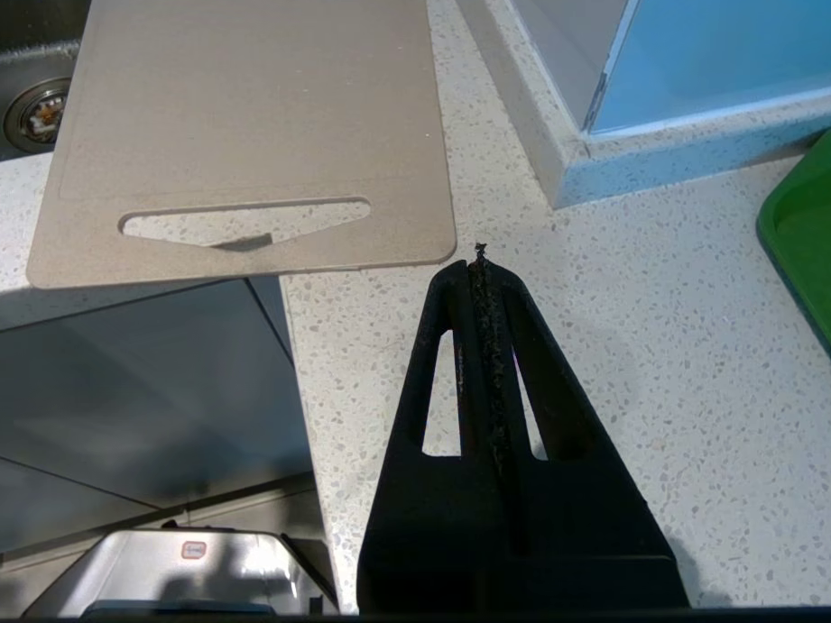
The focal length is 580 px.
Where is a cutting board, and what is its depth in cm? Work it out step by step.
Position in the image: (246, 109)
Opposite edges: (59, 132), (440, 110)
Span in the image = √((440 - 59)² + (132 - 110)²) = 382 px
Actual span ≈ 25.4 cm
Depth = focal length × actual span / span in the image = 580 × 25.4 / 382 = 38.6 cm
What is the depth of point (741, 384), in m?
0.311
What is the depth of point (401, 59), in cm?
41.1
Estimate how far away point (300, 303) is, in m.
0.333
